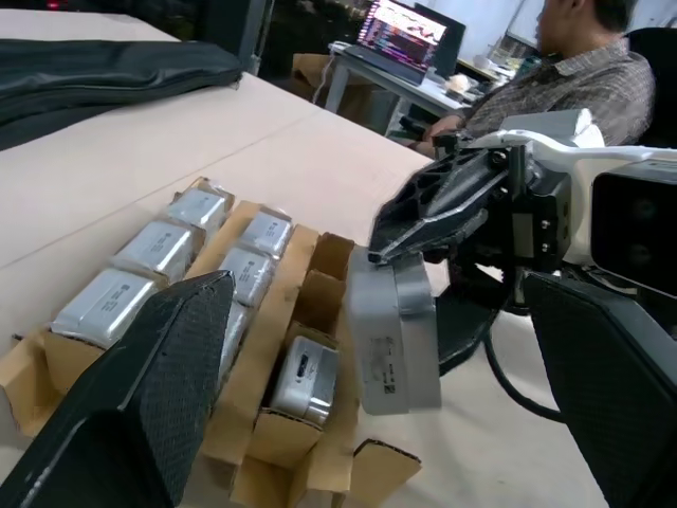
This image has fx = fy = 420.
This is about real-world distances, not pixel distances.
* **point column 355, row 457 to point column 378, row 46 straight line:** 161.4 cm.
* **point column 42, row 130 to point column 225, row 218 straight line:** 19.8 cm.
* **point column 413, row 83 to point column 629, row 304 straight line:** 142.9 cm.
* **camera depth of point column 42, row 130:** 33.4 cm.
* **depth reading for point column 355, row 457:** 17.2 cm.
* **depth reading for point column 153, row 400:** 6.0 cm.
